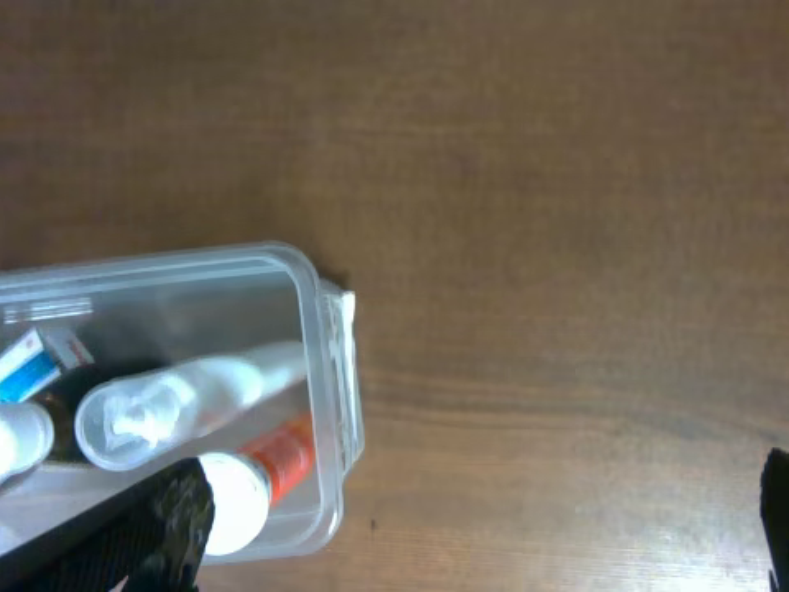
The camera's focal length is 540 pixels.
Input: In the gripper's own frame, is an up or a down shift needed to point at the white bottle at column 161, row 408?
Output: Down.
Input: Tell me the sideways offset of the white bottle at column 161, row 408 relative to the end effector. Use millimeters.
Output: Left: 117 mm.
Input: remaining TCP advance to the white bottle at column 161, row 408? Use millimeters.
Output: 94 mm.
